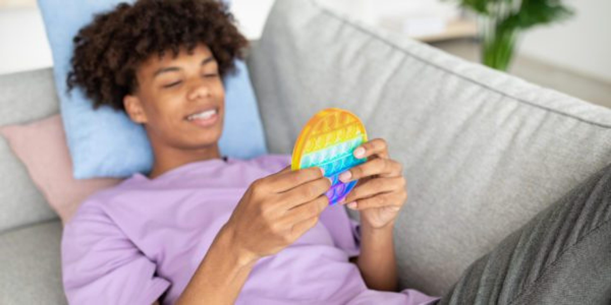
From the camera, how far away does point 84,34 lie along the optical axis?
4.91 ft

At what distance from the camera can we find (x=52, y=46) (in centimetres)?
152

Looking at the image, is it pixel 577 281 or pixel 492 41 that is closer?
pixel 577 281

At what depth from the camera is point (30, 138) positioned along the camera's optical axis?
1490 millimetres

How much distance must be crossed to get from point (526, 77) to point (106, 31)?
127 inches

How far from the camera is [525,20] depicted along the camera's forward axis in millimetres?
2834

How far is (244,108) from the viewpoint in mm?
1698

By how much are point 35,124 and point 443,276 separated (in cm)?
109

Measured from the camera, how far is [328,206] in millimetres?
1379

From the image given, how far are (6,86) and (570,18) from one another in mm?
3045

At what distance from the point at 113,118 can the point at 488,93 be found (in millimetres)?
942

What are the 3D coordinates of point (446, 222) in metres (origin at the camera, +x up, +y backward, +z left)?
(-0.15, -1.25, -0.30)

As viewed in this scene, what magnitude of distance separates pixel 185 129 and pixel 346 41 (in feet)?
1.68

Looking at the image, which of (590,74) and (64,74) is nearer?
(64,74)

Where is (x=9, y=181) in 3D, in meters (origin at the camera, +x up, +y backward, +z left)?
(-0.07, -1.52, 0.77)

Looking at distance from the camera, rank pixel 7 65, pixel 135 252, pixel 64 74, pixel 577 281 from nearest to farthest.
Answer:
1. pixel 577 281
2. pixel 135 252
3. pixel 64 74
4. pixel 7 65

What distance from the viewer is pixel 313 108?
159cm

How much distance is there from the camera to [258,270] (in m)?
1.18

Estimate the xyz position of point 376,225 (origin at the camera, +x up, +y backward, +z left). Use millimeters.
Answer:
(-143, -1155, -140)

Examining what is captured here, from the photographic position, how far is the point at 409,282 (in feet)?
4.38

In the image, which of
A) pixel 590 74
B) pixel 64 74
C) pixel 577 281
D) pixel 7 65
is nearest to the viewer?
pixel 577 281

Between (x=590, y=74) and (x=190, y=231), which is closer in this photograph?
(x=190, y=231)

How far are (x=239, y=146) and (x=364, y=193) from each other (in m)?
0.73
